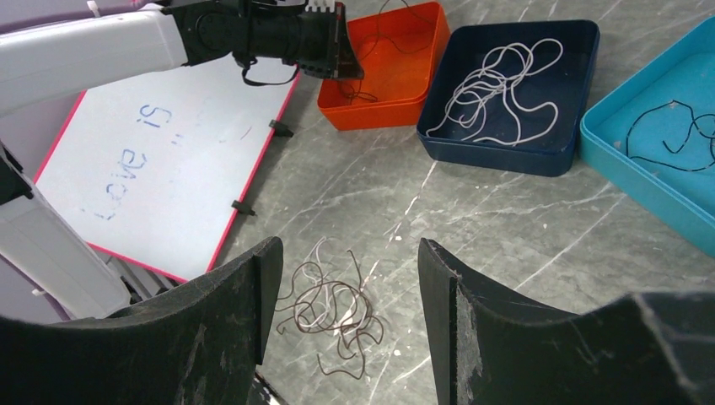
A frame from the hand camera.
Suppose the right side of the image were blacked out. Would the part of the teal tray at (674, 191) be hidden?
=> Yes
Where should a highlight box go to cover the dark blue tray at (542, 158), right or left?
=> Right
